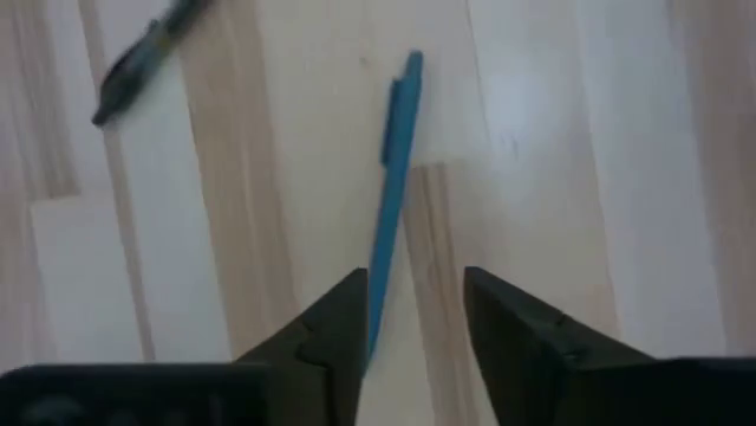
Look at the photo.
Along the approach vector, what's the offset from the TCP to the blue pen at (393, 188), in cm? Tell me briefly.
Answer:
7.0 cm forward.
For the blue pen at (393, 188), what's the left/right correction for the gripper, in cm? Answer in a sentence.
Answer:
I'd say 0.4 cm left.
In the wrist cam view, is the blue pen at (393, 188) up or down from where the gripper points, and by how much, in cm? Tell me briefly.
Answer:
A correction of 0.6 cm up.
